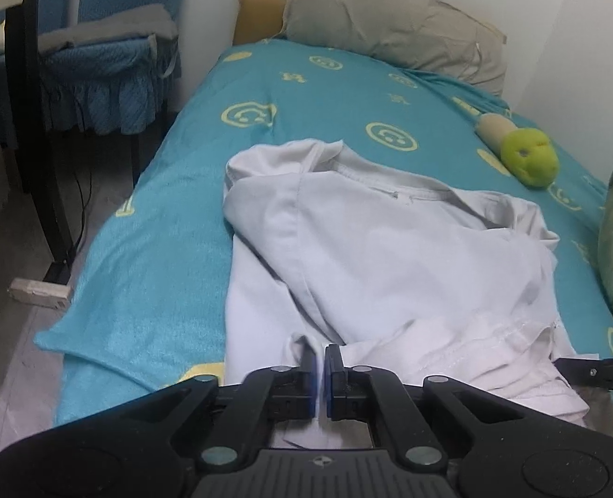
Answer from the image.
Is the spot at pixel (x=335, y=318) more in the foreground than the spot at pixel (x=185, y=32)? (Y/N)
Y.

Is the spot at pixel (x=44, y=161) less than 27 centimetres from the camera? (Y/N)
N.

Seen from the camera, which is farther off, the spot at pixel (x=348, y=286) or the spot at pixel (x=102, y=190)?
The farther one is the spot at pixel (x=102, y=190).

